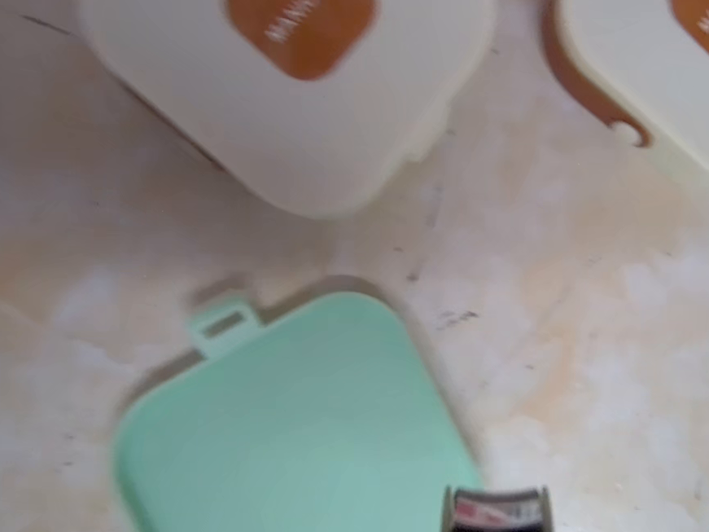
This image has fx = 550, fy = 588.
* **est. distance the mint lid located at (286, 486) to the held clipper located at (493, 519):** 13.2 cm
* **est. distance the spot at (110, 27) to the spot at (617, 145):** 17.4 cm
* **est. distance the spot at (584, 477) to the spot at (288, 362):** 12.0 cm
* **est. distance the spot at (144, 285) to the spot at (404, 448):** 10.3 cm
* **the held clipper located at (493, 519) camera range:** 8.4 cm
* **depth to the spot at (288, 362):** 20.3 cm
